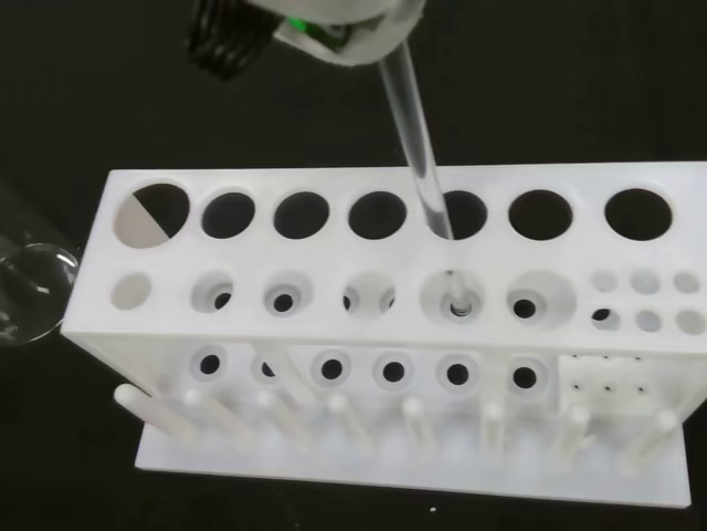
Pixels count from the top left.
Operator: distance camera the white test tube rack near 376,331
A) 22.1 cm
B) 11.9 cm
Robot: A
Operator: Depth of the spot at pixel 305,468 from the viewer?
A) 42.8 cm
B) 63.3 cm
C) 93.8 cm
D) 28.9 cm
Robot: D
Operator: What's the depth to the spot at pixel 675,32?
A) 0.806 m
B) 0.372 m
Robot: B
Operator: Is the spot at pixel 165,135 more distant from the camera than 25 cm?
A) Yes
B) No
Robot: A
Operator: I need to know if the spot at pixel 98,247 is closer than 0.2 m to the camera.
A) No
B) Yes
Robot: A
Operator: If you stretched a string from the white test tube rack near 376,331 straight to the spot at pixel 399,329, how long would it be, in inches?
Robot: 0.3 in
